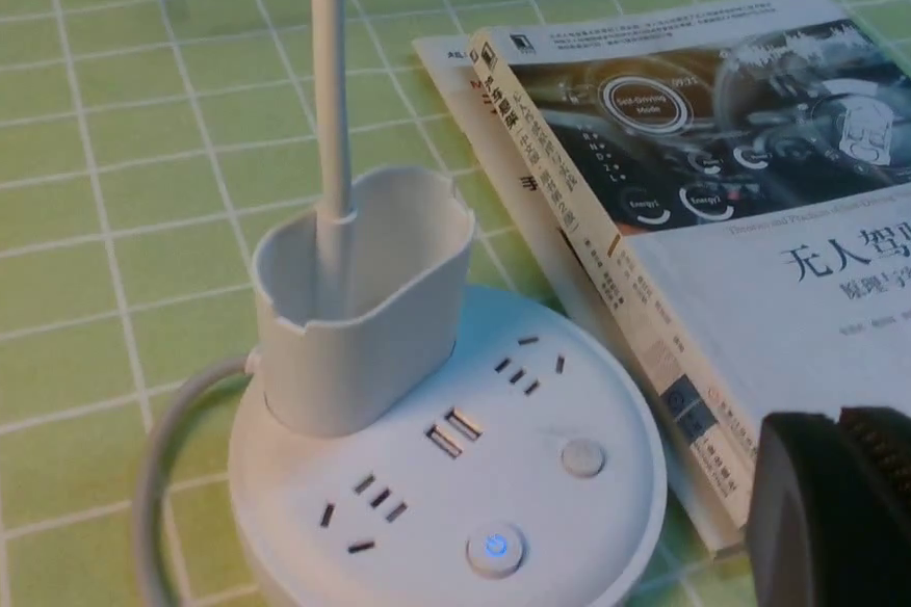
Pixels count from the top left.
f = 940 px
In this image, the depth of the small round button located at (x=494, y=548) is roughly 265 millimeters.
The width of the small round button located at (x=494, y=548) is 16 millimeters.
